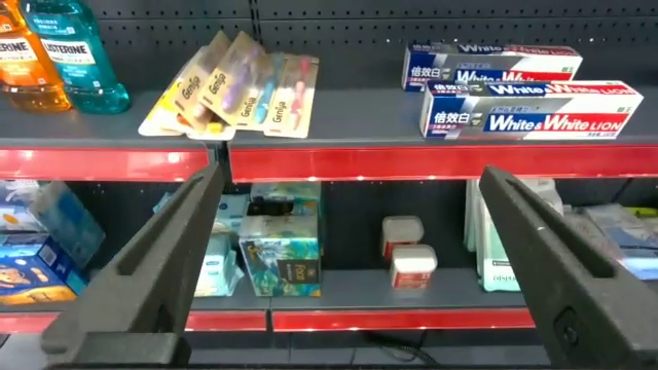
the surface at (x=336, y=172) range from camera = 0.397 m
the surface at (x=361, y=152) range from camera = 0.389 m
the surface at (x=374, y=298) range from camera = 0.675 m
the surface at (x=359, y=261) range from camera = 0.741 m
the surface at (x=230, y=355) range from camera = 0.914 m
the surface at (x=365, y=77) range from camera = 0.522 m
